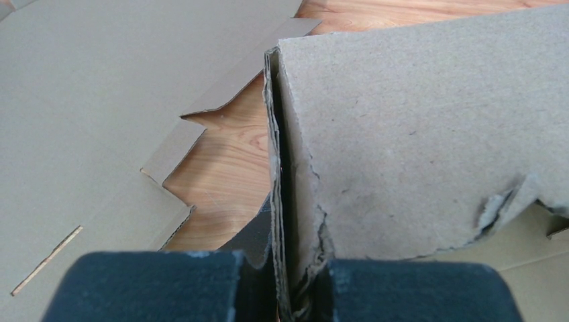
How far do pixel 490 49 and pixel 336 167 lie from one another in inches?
3.50

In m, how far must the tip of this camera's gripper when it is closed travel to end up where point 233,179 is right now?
0.11

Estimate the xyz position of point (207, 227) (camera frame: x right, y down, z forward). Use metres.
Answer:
(-0.066, 0.051, 0.230)

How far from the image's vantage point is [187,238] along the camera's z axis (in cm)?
22.6

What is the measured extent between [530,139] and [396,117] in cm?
4.5

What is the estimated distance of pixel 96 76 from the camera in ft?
0.96

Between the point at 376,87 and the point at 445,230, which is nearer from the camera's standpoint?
the point at 445,230

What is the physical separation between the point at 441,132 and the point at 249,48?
0.26m

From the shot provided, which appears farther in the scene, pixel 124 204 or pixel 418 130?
pixel 124 204

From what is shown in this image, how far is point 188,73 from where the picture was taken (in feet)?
0.97

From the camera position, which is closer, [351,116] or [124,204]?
[351,116]

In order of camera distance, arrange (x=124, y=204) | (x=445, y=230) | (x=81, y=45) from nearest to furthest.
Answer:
(x=445, y=230)
(x=124, y=204)
(x=81, y=45)

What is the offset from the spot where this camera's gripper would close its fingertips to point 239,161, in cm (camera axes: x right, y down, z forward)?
(-4.3, -2.0, 10.8)

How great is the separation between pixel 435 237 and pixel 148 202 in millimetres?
222

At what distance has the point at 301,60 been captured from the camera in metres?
0.11

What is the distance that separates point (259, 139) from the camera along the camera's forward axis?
0.875 ft

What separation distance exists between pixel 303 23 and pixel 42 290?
13.18 inches

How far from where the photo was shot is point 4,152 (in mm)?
254

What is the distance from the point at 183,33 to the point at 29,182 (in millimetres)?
205

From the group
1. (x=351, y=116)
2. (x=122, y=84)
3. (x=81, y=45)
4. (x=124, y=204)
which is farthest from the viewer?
(x=81, y=45)

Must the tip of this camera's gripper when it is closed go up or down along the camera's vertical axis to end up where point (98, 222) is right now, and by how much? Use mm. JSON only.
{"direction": "down", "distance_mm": 29}

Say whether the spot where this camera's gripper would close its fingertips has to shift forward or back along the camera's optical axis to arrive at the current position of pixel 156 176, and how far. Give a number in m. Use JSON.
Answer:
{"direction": "forward", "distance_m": 0.074}

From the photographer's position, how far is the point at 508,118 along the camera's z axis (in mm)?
102

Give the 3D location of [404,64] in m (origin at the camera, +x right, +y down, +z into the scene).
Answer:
(0.045, -0.039, 0.115)

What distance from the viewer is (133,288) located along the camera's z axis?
0.101ft

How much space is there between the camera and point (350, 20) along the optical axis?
0.34 metres

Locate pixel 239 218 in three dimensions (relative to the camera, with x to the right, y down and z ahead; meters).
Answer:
(-0.041, 0.044, 0.234)
